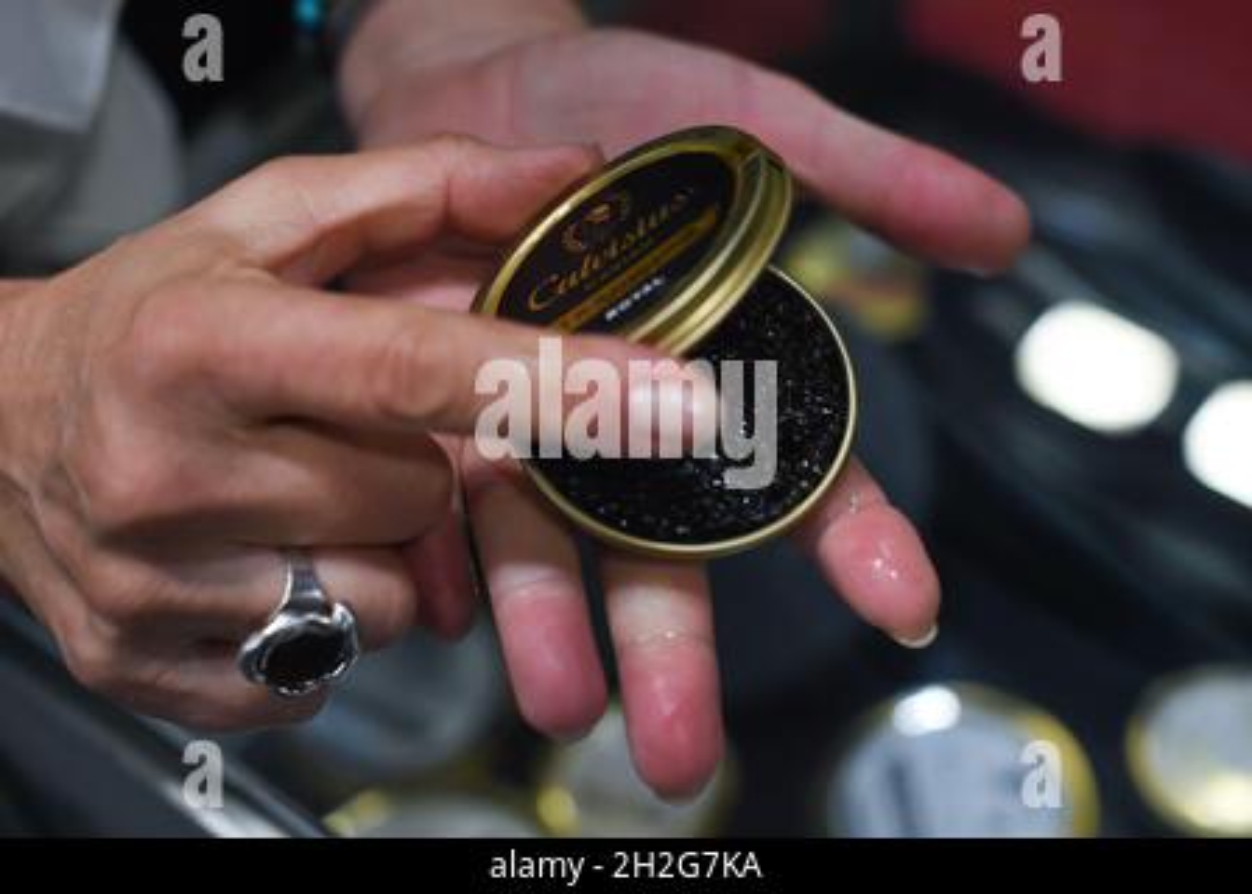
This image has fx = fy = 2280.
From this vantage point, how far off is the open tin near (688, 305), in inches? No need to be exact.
17 in
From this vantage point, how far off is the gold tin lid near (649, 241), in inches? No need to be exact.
19 in
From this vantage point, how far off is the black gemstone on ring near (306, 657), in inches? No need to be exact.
19 in
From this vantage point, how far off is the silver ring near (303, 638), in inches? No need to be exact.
18 in
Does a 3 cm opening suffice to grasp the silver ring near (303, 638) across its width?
yes
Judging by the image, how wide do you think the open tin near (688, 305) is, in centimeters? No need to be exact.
7 cm
